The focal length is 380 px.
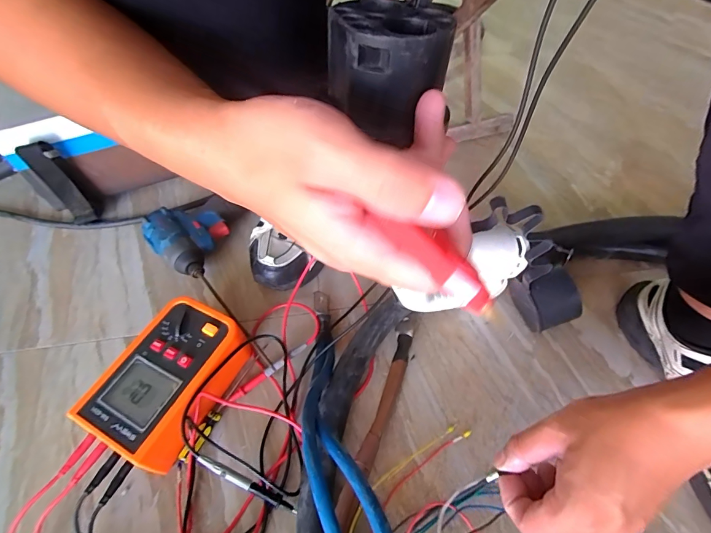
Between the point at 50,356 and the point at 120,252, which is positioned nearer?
the point at 50,356

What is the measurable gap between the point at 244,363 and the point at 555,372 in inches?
14.02

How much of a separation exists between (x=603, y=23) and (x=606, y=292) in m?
0.727

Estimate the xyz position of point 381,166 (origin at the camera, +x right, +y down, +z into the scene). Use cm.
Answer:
(0.9, -3.6, 13.7)

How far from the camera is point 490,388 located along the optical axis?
42.0cm

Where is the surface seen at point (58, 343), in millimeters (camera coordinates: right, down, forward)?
(-389, 101, 498)

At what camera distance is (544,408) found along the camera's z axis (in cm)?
40.0

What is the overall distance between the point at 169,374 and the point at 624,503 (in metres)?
0.387

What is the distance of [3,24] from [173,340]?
302 millimetres

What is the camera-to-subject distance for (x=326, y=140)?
14.0 centimetres

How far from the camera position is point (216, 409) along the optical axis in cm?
41.9

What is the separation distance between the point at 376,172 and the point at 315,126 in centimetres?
2.9

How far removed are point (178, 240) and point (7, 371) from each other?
258 mm

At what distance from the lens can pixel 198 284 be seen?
0.534 metres

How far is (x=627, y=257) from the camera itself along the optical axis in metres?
0.509

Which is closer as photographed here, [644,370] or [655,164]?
[644,370]

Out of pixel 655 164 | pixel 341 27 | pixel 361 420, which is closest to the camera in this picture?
pixel 341 27

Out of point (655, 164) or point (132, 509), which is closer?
point (132, 509)

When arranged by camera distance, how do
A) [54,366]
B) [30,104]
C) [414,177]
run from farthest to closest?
[30,104]
[54,366]
[414,177]

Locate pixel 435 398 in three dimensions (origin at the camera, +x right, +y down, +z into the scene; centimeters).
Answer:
(8.7, 14.5, 41.9)

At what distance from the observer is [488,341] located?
454 millimetres

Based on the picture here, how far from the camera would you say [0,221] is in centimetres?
64.5

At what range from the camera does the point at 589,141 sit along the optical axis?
2.126ft
